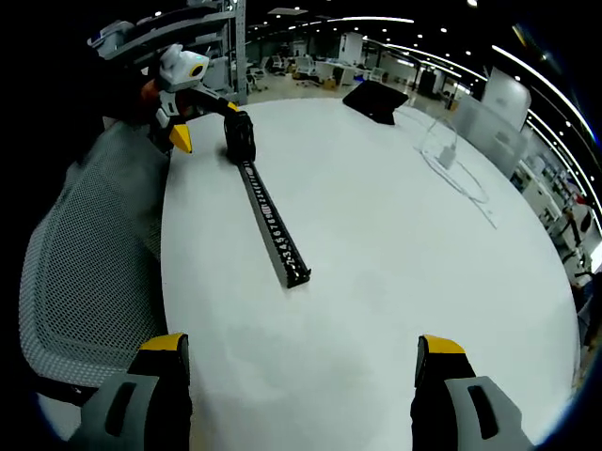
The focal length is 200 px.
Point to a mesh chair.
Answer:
[86,263]

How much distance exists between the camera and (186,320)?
6.44 inches

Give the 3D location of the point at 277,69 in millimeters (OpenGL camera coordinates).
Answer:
(-670, 4249, -3655)

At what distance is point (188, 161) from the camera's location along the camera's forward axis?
319mm

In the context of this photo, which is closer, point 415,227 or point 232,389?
point 232,389

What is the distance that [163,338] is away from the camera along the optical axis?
8.4 cm

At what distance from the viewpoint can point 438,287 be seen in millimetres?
196

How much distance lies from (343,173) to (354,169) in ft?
0.079

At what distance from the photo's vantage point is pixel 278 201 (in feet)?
0.851

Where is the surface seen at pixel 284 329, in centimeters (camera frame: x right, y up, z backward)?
(-1.8, -8.4, -16.9)

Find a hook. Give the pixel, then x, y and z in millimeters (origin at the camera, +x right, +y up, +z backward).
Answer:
[296, 278], at (-7, -39, -189)

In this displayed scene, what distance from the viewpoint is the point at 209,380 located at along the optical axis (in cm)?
13.3

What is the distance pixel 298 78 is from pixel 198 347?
4866mm

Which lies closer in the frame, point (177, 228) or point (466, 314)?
point (466, 314)

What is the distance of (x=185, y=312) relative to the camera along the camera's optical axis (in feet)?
0.554

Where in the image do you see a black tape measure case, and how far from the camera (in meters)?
[240, 136], 0.297 meters

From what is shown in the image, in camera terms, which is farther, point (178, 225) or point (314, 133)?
point (314, 133)

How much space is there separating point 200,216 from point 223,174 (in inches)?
3.60

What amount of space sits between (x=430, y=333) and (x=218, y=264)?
9.57 inches

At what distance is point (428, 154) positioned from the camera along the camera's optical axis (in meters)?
0.382
